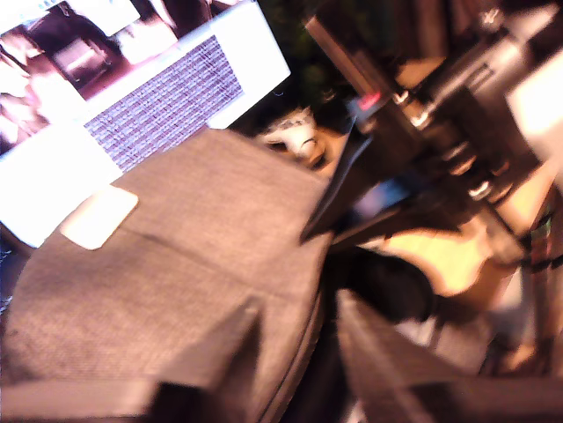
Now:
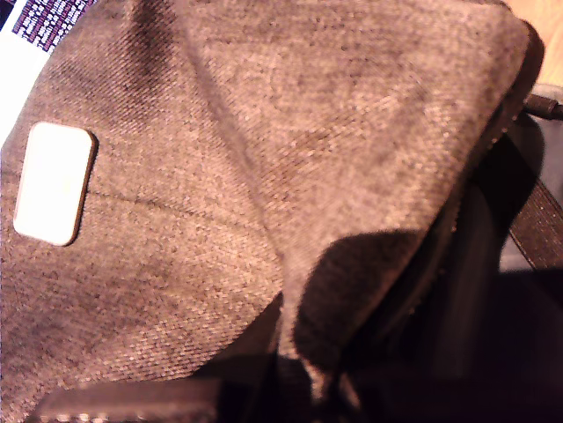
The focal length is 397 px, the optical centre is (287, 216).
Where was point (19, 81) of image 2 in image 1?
[74, 143]
